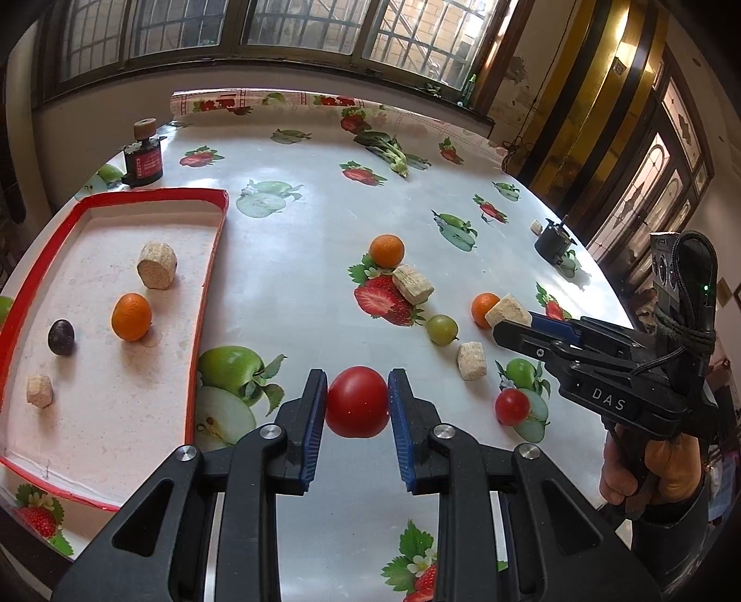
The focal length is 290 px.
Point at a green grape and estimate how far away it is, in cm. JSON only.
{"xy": [442, 329], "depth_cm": 23.2}
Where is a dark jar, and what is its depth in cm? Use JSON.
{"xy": [144, 160], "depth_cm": 26.7}
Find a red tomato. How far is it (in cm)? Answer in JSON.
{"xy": [358, 402], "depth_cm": 11.6}
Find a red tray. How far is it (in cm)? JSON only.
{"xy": [166, 324], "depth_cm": 18.5}
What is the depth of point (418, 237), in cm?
34.7
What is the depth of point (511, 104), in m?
1.083
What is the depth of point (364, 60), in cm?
100.0
